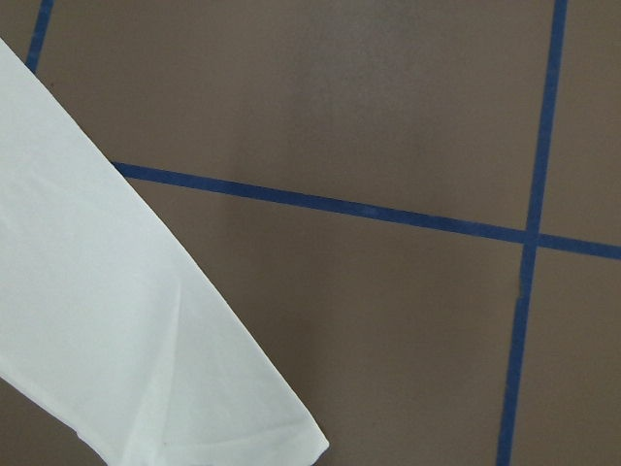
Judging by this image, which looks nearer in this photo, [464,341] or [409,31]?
[464,341]

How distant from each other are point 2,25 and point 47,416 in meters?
0.303

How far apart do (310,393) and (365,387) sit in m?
0.040

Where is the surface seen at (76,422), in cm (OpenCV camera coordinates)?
(-17.0, 13.8, 32.2)

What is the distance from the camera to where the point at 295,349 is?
0.326 meters

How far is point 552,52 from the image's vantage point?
13.48 inches

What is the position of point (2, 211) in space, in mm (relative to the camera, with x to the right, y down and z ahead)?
(-233, -15, 337)

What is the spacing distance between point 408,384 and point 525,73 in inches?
9.84

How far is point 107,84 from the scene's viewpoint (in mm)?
346

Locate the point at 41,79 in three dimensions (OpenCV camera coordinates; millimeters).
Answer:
(-210, -119, 348)

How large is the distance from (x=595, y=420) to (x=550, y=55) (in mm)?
271

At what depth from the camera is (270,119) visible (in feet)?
1.120

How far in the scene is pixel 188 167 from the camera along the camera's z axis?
0.339 m

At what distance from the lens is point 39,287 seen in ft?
1.089

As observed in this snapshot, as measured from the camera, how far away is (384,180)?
1.102 ft

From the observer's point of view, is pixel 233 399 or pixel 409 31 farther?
pixel 409 31

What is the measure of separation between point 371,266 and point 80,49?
28.1cm

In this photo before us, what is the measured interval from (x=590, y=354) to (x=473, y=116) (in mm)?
194

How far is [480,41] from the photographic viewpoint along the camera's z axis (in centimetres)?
34.5

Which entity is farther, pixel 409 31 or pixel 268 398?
pixel 409 31

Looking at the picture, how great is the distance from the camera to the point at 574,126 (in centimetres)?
33.8
